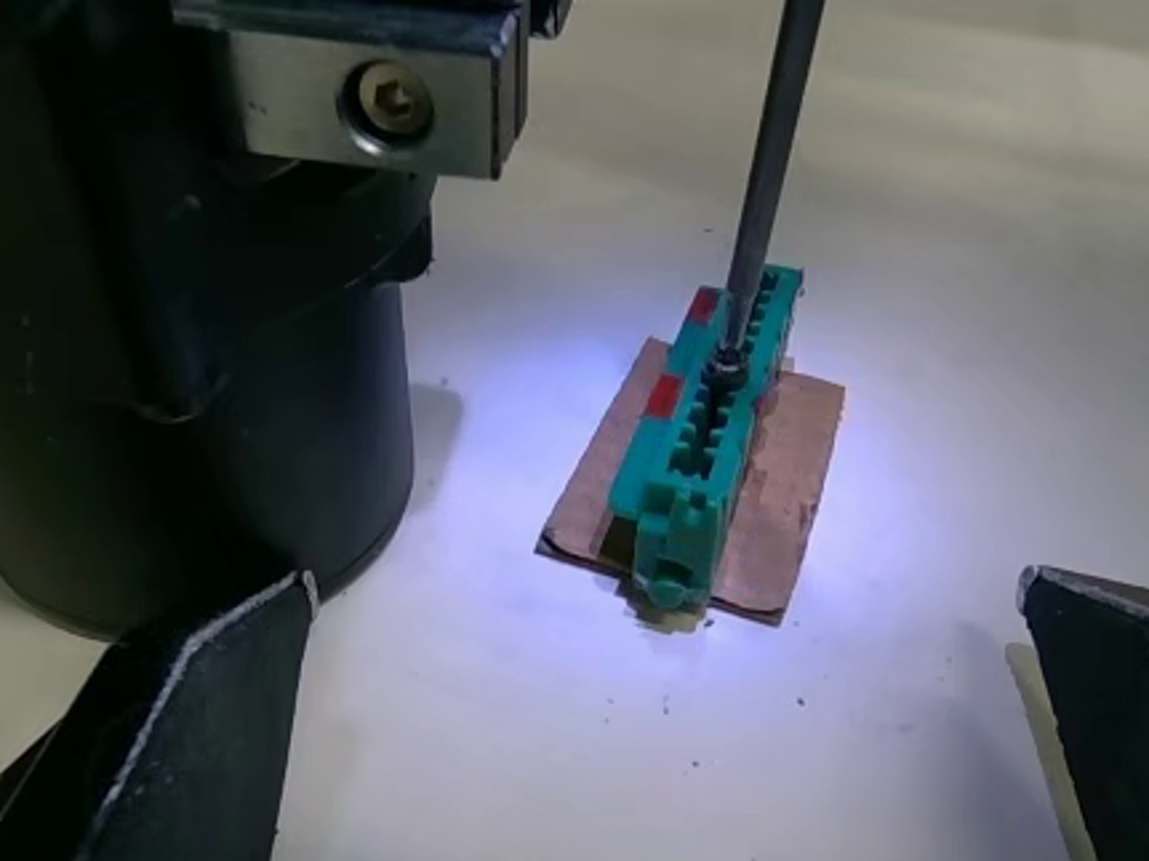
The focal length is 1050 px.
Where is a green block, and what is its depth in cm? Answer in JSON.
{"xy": [686, 462], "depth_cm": 11.2}
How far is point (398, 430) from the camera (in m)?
0.110
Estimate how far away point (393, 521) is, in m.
0.118
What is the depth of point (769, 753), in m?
0.103
